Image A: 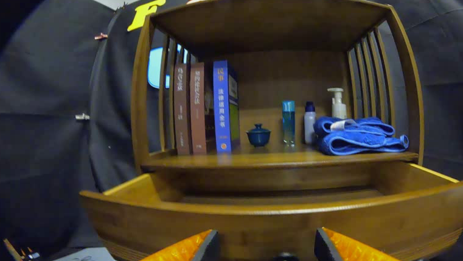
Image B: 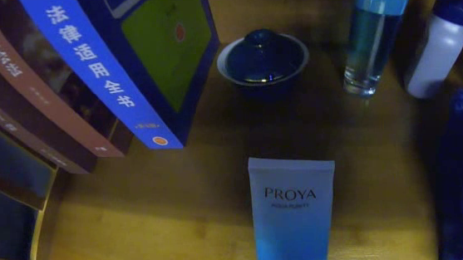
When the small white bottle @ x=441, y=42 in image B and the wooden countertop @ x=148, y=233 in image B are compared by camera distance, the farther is the wooden countertop.
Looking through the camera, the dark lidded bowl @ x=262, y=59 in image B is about 22.9 centimeters away.
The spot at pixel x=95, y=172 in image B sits 26.1 centimeters from the camera.
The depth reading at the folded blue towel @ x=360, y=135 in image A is 31.0 centimeters.
